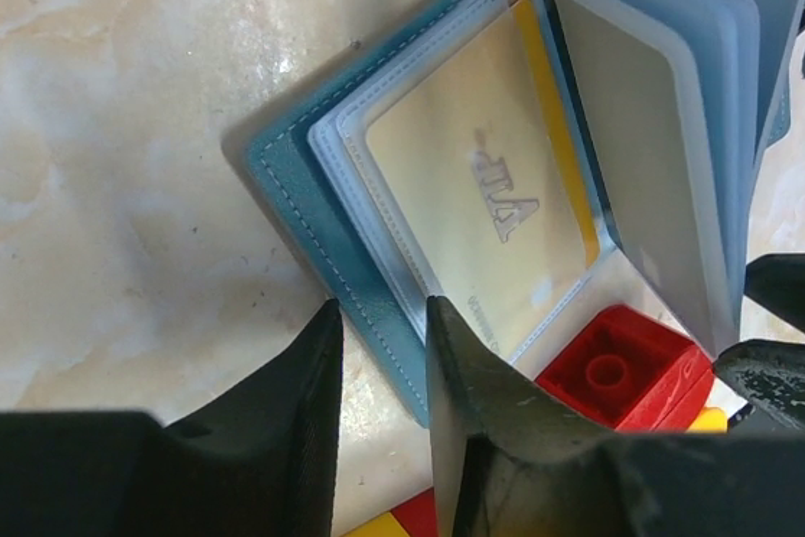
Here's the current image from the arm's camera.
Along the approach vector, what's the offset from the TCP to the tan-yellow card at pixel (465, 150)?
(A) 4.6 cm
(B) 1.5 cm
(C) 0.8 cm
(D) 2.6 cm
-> D
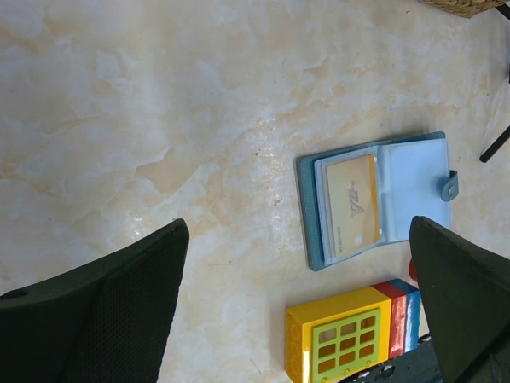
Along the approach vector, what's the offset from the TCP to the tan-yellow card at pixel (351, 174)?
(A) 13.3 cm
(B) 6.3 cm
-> A
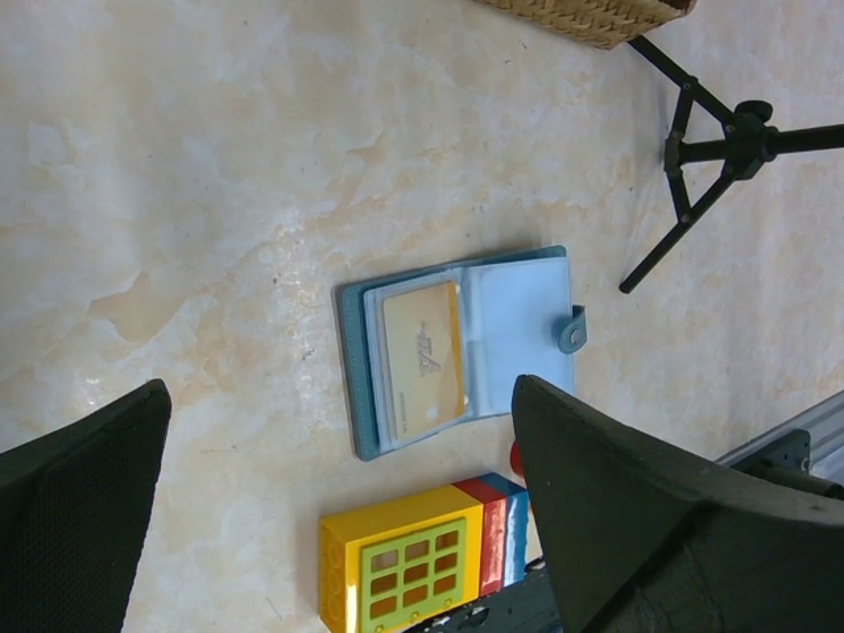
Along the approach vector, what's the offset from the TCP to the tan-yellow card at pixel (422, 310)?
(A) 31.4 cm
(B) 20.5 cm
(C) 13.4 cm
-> C
